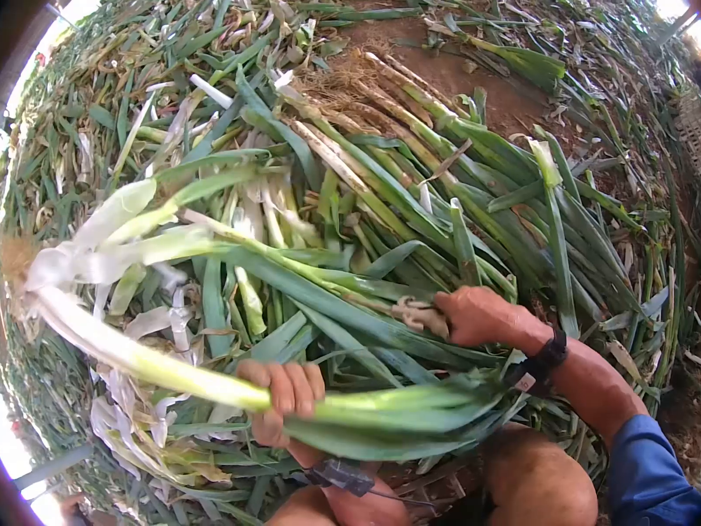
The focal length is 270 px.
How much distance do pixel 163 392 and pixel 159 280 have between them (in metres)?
0.217

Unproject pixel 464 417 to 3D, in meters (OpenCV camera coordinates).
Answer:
(0.132, 0.183, 0.259)

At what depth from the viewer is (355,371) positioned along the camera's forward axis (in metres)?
0.549

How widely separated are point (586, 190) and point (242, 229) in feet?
2.864

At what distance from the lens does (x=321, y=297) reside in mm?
496

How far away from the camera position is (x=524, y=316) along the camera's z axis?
290 millimetres

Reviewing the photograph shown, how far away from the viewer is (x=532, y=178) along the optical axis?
49.7 cm

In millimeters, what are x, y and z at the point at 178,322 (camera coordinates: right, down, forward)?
(-325, 109, 423)

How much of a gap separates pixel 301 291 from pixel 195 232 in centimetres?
22.2

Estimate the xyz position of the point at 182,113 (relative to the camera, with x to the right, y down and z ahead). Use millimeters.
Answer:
(-459, -401, 540)

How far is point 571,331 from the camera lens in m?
0.417

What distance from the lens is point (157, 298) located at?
438 mm

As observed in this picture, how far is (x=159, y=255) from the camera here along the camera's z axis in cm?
29.0

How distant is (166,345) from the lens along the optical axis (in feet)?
1.375

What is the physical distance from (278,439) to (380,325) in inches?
12.44

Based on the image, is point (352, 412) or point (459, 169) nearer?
point (352, 412)

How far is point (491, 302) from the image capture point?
31.9 centimetres

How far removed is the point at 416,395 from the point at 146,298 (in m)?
0.499

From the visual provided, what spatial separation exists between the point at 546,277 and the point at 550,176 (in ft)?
0.740
